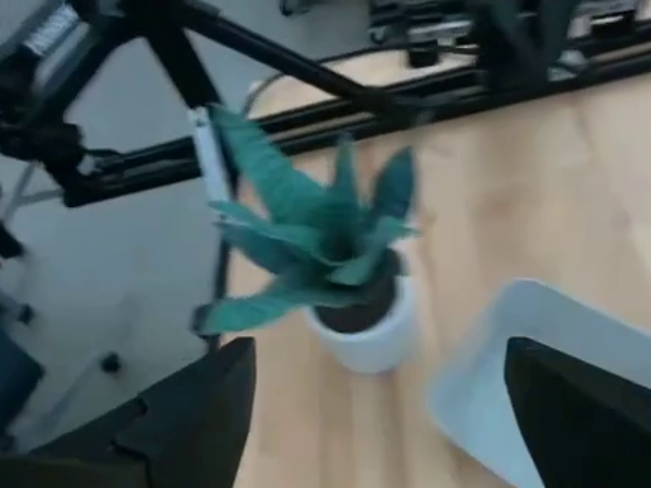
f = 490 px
Question: how far till the fingertips are even with the basket at (483,383)
a: 44.9cm b: 26.6cm
Answer: b: 26.6cm

Question: The basket at (483,383) — left of the gripper or not?
a: Yes b: No
Answer: b: No

